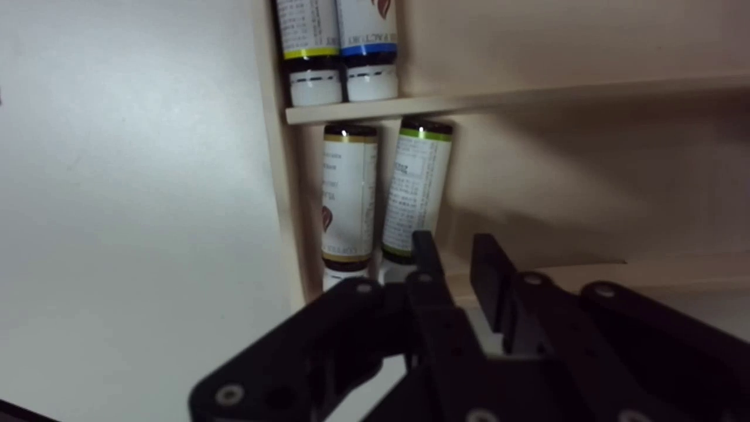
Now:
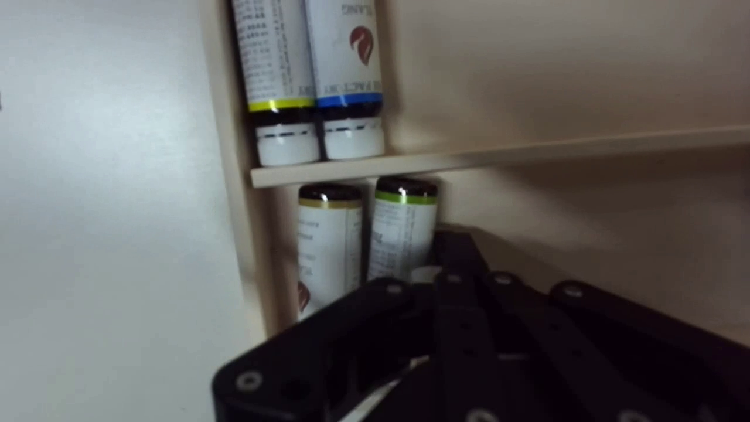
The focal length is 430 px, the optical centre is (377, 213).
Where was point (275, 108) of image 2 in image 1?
[306, 56]
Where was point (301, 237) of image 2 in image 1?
[326, 167]
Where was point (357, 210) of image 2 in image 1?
[373, 145]
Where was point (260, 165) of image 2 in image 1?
[292, 105]
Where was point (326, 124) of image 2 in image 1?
[348, 70]
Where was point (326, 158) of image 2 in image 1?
[347, 100]
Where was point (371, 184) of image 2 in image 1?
[386, 124]
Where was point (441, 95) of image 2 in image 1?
[448, 46]
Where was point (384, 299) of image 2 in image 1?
on the gripper
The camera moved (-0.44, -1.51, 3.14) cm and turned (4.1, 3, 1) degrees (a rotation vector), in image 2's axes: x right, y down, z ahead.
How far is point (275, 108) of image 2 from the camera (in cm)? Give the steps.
In image 1: (306, 56)
Lens distortion: small
Without the rotation = (306, 56) rotated by (-4.1, -3, -1) degrees = (282, 90)
Disparity in y = 90 - 108 = -18 px
Pixels from centre = 90 - 213 = -123 px
Depth = (focal length * move down - pixels from centre * move ahead) / disparity = (430 * (-1.51) - (-123) * 3.14) / (-18) = (-649.3 - (-386.22)) / (-18) = -263.08 / (-18) = 14.6 cm
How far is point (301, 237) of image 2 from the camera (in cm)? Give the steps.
In image 1: (326, 167)
Lens distortion: small
Without the rotation = (326, 167) rotated by (-4.1, -3, -1) degrees = (303, 199)
Disparity in y = 199 - 237 = -38 px
Pixels from centre = 199 - 213 = -14 px
Depth = (focal length * move down - pixels from centre * move ahead) / disparity = (430 * (-1.51) - (-14) * 3.14) / (-38) = (-649.3 - (-43.96)) / (-38) = -605.34 / (-38) = 15.9 cm
